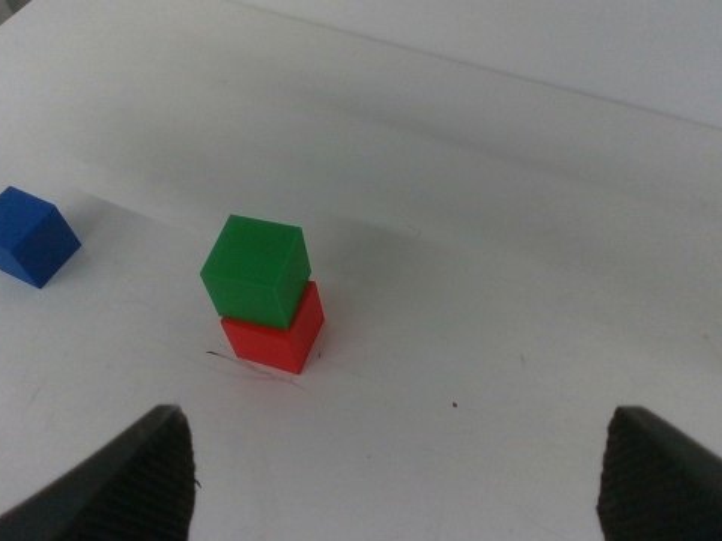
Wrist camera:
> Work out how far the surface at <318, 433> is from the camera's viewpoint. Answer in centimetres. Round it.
45 centimetres
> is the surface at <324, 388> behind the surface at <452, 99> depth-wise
no
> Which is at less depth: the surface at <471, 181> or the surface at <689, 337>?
the surface at <689, 337>
